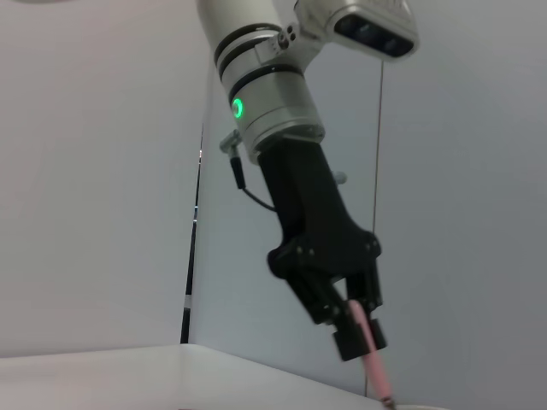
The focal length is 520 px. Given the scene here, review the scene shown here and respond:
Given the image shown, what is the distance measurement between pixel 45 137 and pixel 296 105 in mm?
562

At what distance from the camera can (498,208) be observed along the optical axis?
1.955 feet

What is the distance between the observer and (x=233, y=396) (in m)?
0.636

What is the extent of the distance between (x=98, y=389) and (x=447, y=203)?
47.8 centimetres

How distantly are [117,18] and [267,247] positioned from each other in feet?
1.495

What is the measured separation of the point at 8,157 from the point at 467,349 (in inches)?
26.17

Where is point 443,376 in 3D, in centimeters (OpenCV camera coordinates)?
(19.5, 20.3, 62.2)

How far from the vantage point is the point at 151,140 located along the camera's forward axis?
91.2 centimetres

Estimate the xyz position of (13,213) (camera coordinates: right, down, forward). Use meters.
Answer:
(-0.383, 0.011, 0.752)

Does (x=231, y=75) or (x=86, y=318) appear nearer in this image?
(x=231, y=75)

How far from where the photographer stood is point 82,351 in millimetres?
820

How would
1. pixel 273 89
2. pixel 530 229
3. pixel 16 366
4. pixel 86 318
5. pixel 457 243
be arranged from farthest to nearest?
pixel 86 318, pixel 16 366, pixel 457 243, pixel 530 229, pixel 273 89

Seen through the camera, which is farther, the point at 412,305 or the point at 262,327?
the point at 262,327

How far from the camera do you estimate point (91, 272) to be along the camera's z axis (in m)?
0.833

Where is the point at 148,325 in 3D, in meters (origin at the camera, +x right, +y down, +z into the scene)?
(-0.227, 0.208, 0.902)

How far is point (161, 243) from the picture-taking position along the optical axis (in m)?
0.923

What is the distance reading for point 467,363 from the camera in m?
0.603

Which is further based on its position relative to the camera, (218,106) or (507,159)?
(218,106)

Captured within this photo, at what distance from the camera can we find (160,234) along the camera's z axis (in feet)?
3.025

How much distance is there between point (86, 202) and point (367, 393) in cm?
51.1

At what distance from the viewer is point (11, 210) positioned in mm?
751

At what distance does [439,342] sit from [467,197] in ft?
0.585

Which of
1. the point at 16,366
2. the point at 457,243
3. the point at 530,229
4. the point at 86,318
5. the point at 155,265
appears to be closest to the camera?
the point at 530,229
